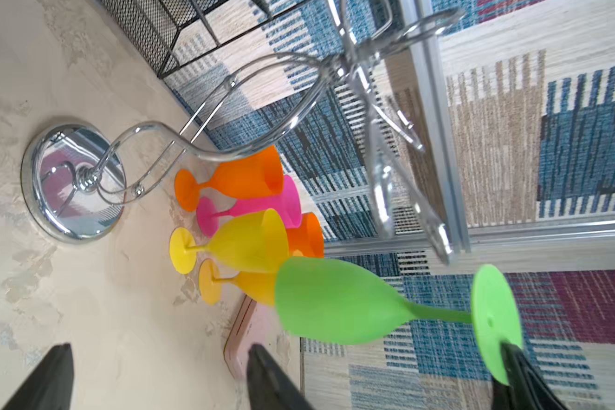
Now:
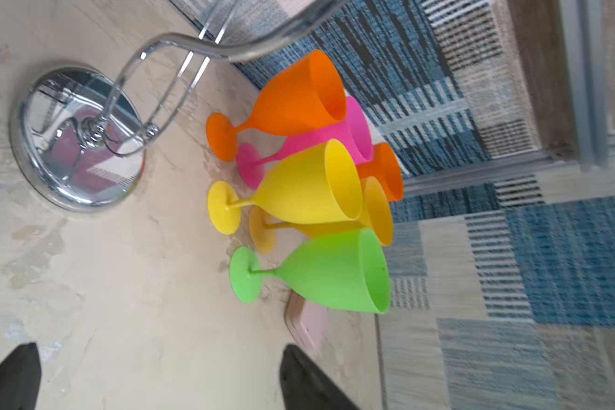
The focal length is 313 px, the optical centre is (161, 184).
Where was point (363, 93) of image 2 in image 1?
[302, 168]
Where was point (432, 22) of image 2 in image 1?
[351, 125]
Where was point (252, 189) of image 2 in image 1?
[207, 237]
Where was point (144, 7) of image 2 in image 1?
[135, 78]
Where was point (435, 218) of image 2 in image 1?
hidden
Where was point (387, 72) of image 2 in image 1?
[319, 155]
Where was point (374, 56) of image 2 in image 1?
[310, 142]
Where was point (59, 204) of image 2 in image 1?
[52, 234]
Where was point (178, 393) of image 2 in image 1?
[129, 407]
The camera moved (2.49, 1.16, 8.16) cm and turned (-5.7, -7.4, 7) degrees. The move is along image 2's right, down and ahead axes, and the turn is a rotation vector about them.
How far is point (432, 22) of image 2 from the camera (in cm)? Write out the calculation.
In image 1: (351, 125)
Lens distortion: small, but non-square pixels can throw off triangulation
Depth by eye ≈ 47.1 cm
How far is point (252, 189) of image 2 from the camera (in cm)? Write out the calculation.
In image 1: (207, 237)
Lens distortion: small
Without the rotation = (207, 237) rotated by (5.7, 7.4, -7) degrees = (253, 198)
Parallax in y = 198 - 189 = 9 px, too small to triangulate
Depth by eye ≈ 51.5 cm
